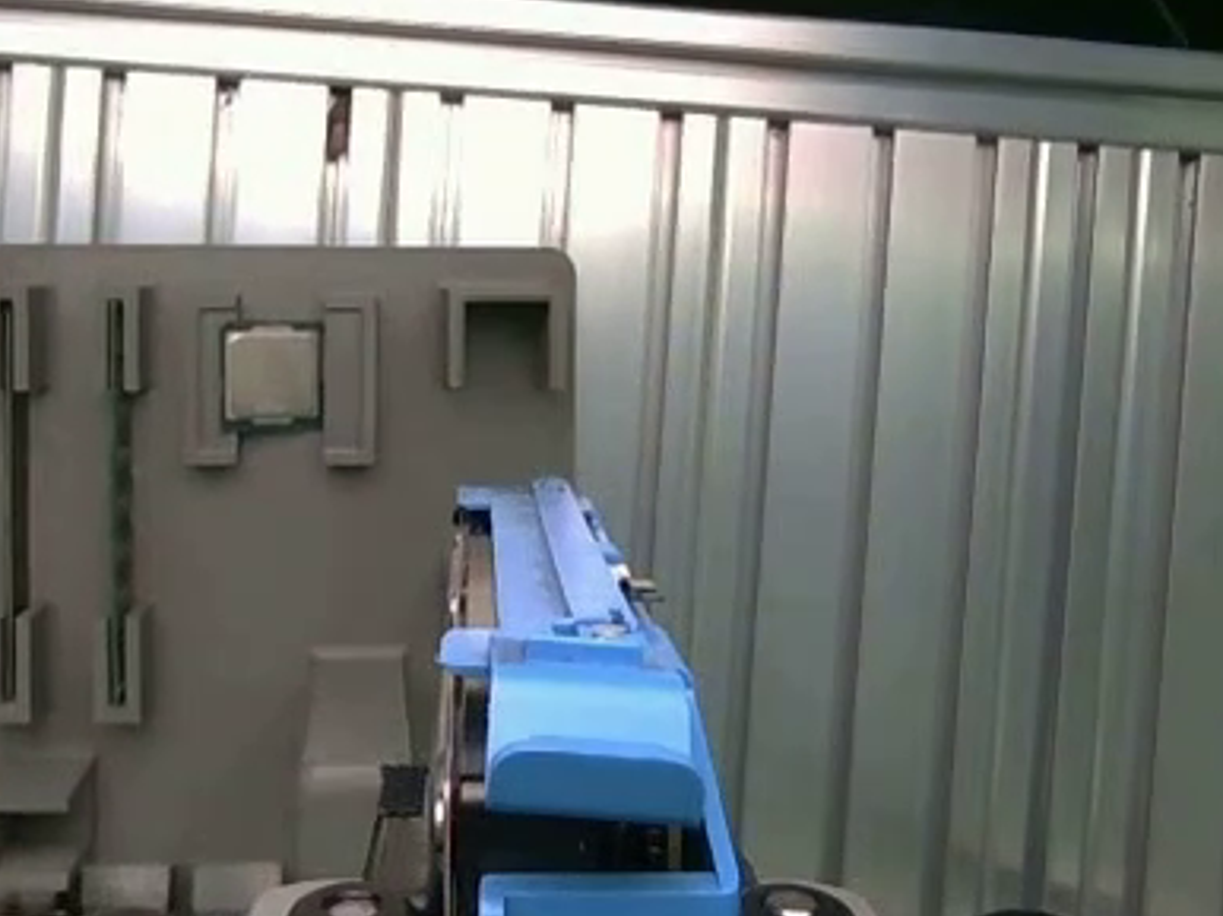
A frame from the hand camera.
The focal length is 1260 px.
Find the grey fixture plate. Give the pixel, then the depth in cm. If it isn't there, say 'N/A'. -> [270, 568], 44 centimeters
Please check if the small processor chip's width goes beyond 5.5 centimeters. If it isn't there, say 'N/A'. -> No
